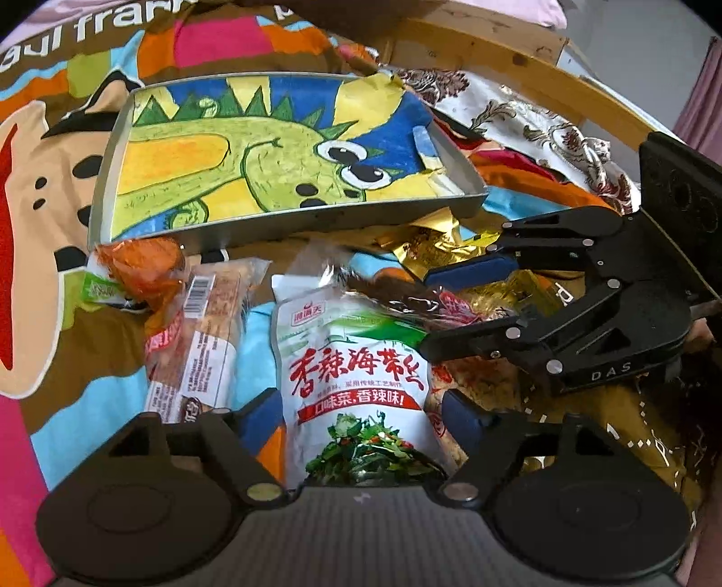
**Question:** Of the spot at (458, 418) and the spot at (474, 391), which is a longer way from the camera? Return JSON.
**Answer:** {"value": "spot at (474, 391)"}

**Question:** ok so the spot at (498, 227) and the spot at (409, 550), which one is further away from the camera in this shot
Return JSON.
**Answer:** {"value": "spot at (498, 227)"}

**Question:** Which has the larger distance to the camera, the spot at (190, 444) or the spot at (259, 367)? Return JSON.
**Answer:** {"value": "spot at (259, 367)"}

